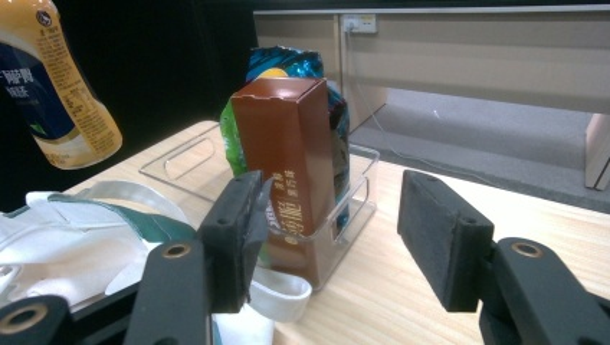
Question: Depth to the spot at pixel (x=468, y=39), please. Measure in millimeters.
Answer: 1268 mm.

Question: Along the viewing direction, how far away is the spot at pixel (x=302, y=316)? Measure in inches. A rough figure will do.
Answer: 11 in.

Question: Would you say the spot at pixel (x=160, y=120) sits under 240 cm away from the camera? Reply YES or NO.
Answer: YES.

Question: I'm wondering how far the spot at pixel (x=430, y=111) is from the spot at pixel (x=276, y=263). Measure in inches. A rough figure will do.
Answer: 78 in.

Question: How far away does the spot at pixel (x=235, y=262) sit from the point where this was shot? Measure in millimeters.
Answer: 73 mm.

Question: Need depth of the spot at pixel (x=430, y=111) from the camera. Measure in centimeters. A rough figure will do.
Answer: 204 cm.

